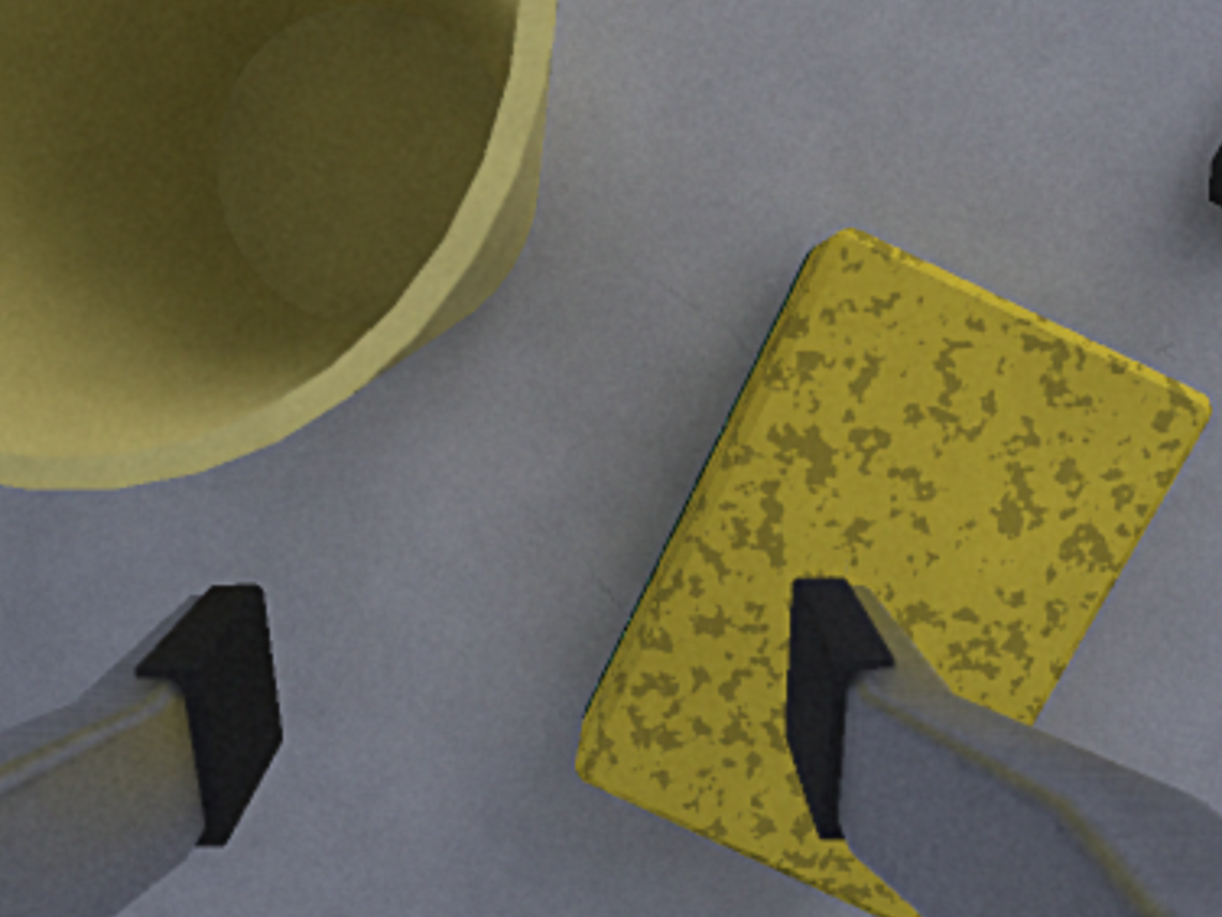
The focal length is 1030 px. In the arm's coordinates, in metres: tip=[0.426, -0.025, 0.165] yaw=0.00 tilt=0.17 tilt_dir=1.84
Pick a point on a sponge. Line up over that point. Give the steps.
Sponge: at (901, 495)
Going straight down, the gripper lands at: (569, 558)
Error right in the image ≈ 0.057 m
Error up in the image ≈ 0.016 m
Image right, in the arm's axes = (cos(yaw), sin(yaw)) = (cos(0.00), sin(0.00)) = (1.000, 0.000)
Image up, in the arm's axes = (-sin(yaw), cos(yaw)) = (0.000, 1.000)
Move = error right · image right + error up · image up = 0.057 · (1.000, 0.000) + 0.016 · (0.000, 1.000) = (0.057, 0.016) m
Goal = tip + move = (0.426, -0.025) + (0.057, 0.016) = (0.483, -0.009) m
Length of the move = √(0.057² + 0.016²) = 0.059 m
Lined up to begin with (within 0.02 m)? 0.059 ≥ 0.02, so no
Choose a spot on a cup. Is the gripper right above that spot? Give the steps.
Cup: at (56, 73)
Going straight down, the gripper lands at: (569, 558)
Error right in the image ≈ -0.070 m
Error up in the image ≈ 0.081 m
Image right, in the arm's axes = (cos(yaw), sin(yaw)) = (cos(0.00), sin(0.00)) = (1.000, 0.000)
Image up, in the arm's axes = (-sin(yaw), cos(yaw)) = (0.000, 1.000)
Move = error right · image right + error up · image up = -0.070 · (1.000, 0.000) + 0.081 · (0.000, 1.000) = (-0.070, 0.081) m
Goal = tip + move = (0.426, -0.025) + (-0.070, 0.081) = (0.356, 0.056) m
Length of the move = √((-0.070)² + 0.081²) = 0.107 m
Lined up (within 0.02 m)? 0.107 ≥ 0.02, so no
